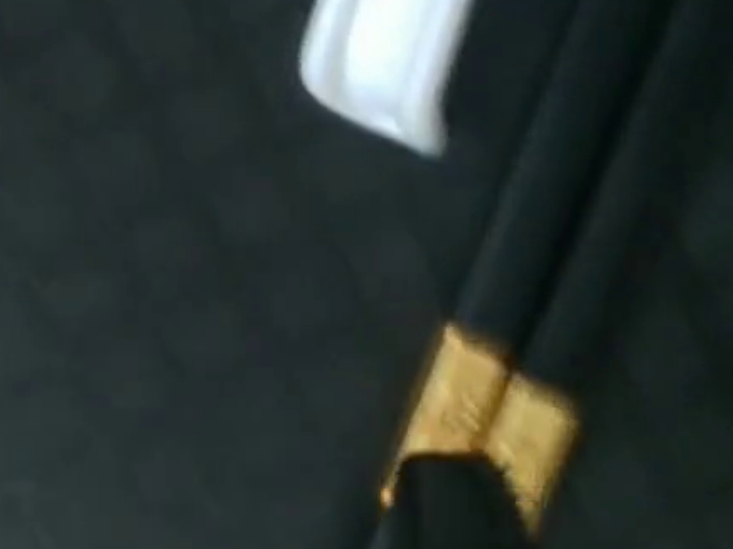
The estimated depth of the surface at (706, 253) from the camera is 17.2 cm.
The surface at (578, 460) is at a depth of 17.7 cm.
The surface at (334, 108) lies at roughly 15.9 cm from the camera.
The surface at (449, 287) lies at roughly 17.1 cm from the camera.
